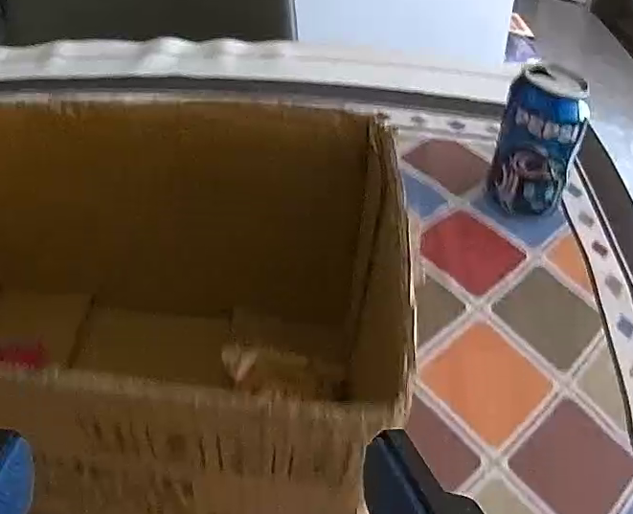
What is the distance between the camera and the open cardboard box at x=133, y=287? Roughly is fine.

~33 cm

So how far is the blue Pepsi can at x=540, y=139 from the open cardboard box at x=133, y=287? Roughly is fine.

~29 cm

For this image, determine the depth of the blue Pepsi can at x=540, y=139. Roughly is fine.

~40 cm

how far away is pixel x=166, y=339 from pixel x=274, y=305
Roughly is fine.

~7 cm

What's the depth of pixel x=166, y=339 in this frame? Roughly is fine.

~34 cm

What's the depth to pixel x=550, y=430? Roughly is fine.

~32 cm

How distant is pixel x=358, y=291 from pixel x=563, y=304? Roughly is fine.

~18 cm

